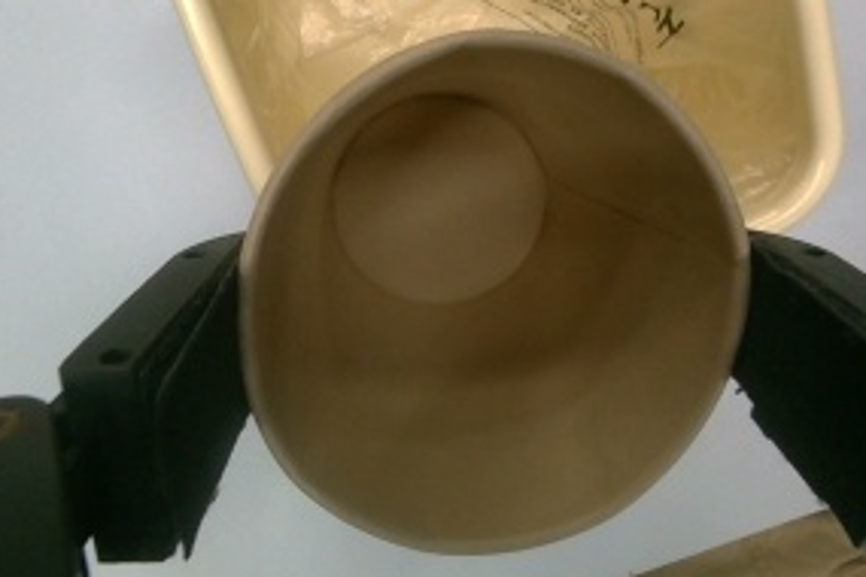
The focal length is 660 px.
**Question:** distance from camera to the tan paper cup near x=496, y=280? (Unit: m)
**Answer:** 0.17 m or so.

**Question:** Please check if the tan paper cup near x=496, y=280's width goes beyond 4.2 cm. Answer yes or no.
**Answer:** Yes.

